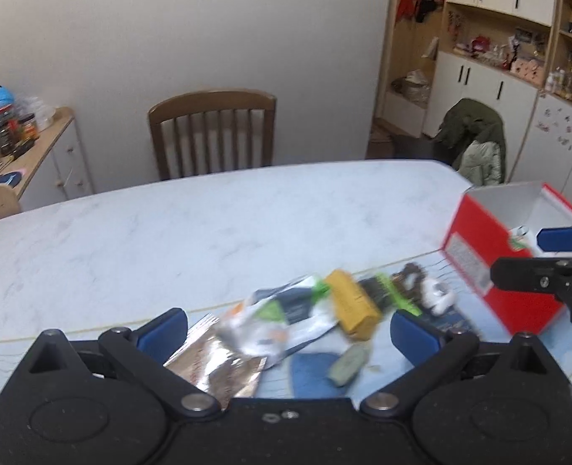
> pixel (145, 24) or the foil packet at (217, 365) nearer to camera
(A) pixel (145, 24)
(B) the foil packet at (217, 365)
B
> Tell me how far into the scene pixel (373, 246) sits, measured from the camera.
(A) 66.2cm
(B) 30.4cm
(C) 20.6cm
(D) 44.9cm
D
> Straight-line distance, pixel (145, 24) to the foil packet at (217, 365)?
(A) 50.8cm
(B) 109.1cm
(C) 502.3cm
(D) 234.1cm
B
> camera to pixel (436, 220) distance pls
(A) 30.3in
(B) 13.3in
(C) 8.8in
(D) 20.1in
D
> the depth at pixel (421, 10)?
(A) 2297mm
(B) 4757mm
A
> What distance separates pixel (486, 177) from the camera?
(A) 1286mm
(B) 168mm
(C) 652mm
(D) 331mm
A
